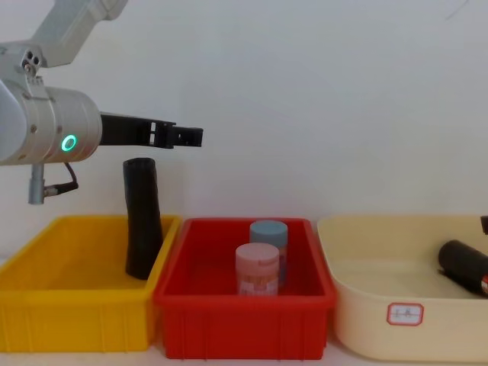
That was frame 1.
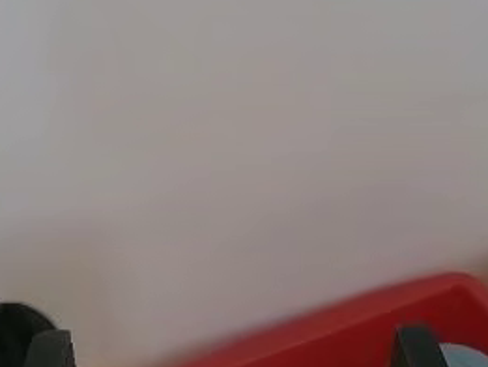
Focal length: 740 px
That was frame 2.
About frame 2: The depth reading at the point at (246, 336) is 369 mm.
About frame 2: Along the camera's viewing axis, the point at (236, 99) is 290 mm out.
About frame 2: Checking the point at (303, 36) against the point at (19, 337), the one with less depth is the point at (19, 337).
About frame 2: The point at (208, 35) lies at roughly 272 mm from the camera.
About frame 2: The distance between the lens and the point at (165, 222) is 307 mm.
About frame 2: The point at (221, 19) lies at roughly 271 mm from the camera.
